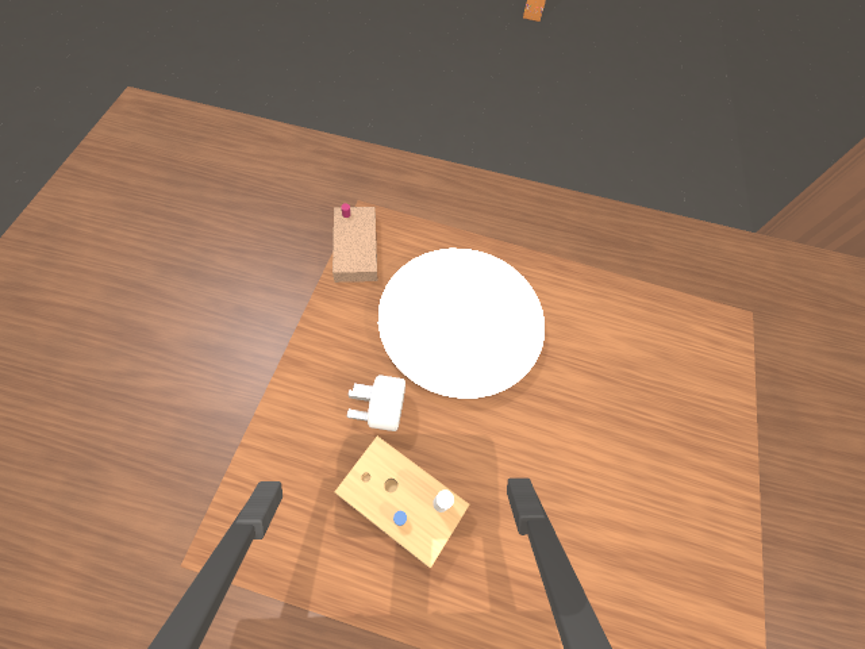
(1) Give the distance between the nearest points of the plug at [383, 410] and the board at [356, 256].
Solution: 4.1 in
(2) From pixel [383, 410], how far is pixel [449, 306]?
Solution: 5.1 in
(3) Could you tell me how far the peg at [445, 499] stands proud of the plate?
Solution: 1.2 in
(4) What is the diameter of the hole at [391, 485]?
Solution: 0.4 in
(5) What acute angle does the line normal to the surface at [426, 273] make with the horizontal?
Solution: 71°
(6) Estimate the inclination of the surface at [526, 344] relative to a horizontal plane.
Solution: 17°
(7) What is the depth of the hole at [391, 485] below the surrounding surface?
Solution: 0.3 in
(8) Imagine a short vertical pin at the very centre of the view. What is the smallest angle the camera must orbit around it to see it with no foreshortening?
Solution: 63°
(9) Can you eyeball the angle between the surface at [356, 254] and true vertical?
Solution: 90°
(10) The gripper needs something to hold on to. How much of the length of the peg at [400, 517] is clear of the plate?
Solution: 0.5 in
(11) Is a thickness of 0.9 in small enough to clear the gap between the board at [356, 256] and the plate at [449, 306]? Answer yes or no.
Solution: no
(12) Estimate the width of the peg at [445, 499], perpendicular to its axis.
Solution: 0.5 in
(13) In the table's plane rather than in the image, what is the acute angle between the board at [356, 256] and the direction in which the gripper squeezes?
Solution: 86°
